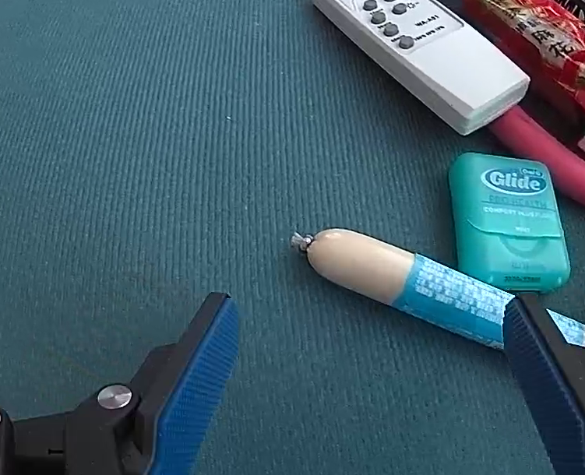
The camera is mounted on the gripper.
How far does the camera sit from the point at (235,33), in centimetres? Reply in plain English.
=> Relative to the camera, the point at (235,33) sits at a depth of 19.3 centimetres.
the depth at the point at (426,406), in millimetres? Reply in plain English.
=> The depth of the point at (426,406) is 133 millimetres.
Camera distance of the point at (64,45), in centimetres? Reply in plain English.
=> Looking through the camera, the point at (64,45) is about 18.4 centimetres away.
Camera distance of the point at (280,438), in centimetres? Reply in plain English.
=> From the lens, the point at (280,438) is about 12.7 centimetres away.
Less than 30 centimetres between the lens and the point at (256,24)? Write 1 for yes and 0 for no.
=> 1
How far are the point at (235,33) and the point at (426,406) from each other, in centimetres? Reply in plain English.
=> The real-world distance between the point at (235,33) and the point at (426,406) is approximately 16.4 centimetres.
